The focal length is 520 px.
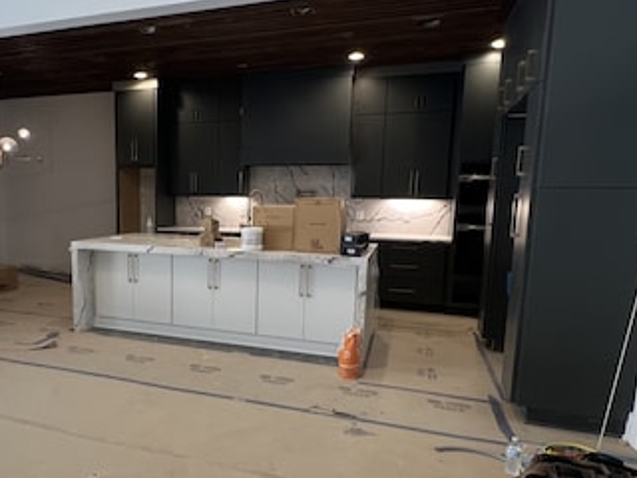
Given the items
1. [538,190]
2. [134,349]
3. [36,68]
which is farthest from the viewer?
[36,68]

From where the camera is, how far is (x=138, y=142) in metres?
6.67

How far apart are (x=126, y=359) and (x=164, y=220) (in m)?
3.34

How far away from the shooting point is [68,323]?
482 cm

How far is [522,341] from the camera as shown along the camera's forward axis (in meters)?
3.31

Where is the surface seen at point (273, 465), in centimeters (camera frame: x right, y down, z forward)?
(-24, 112, 252)

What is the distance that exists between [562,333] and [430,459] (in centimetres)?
109

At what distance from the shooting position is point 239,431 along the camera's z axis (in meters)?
2.84

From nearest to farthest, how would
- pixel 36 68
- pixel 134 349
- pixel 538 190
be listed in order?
1. pixel 538 190
2. pixel 134 349
3. pixel 36 68

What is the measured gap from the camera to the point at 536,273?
3.26 m

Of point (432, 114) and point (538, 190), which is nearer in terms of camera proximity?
point (538, 190)

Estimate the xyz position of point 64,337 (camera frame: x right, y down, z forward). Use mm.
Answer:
(-2336, 902, 4332)

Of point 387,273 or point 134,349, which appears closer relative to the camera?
point 134,349

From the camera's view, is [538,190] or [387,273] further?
[387,273]

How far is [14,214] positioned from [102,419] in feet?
20.8

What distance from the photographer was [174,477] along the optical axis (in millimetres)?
2293

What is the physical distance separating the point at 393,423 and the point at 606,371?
3.86ft

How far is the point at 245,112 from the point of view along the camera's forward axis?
6.56 m

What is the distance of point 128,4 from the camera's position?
11.5 ft

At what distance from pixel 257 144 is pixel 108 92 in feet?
8.61

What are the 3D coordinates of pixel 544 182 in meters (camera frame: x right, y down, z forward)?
(1.17, -0.30, 3.21)

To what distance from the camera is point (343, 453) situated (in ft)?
8.94

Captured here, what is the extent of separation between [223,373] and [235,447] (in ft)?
3.73
